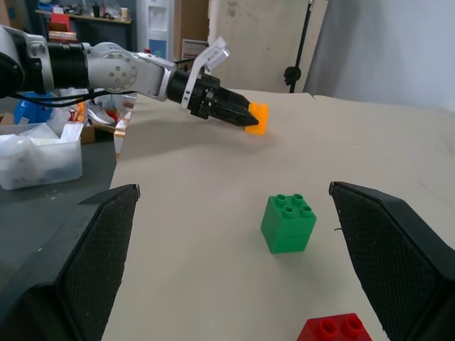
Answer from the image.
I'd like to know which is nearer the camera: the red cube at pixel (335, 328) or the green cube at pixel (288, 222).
The red cube.
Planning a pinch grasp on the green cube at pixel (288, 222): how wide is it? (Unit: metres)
0.048 meters.
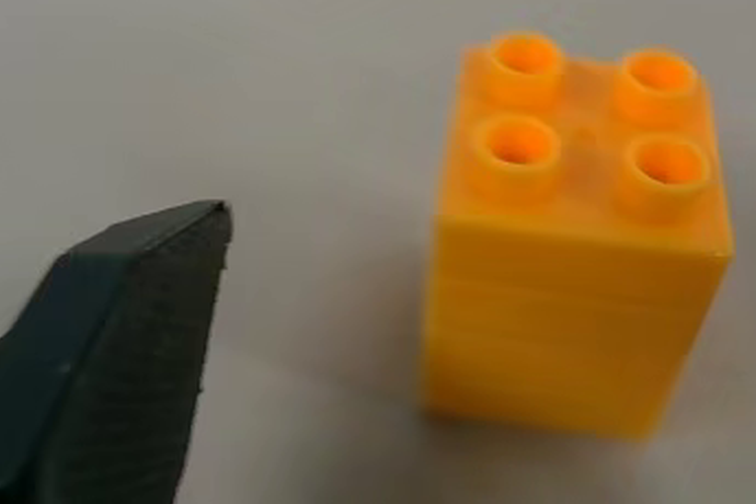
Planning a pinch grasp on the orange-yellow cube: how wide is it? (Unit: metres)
0.035 meters.
